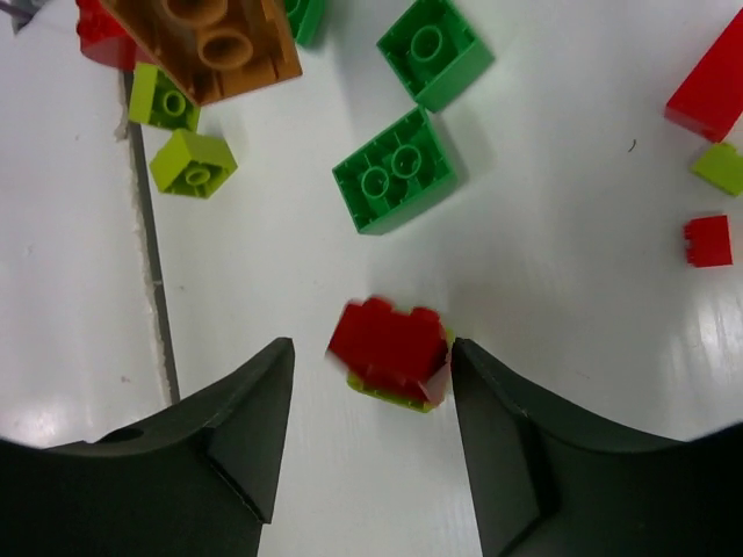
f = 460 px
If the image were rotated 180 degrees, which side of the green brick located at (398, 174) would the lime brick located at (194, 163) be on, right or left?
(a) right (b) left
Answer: a
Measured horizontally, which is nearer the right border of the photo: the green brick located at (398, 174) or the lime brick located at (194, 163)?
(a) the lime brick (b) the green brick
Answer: b
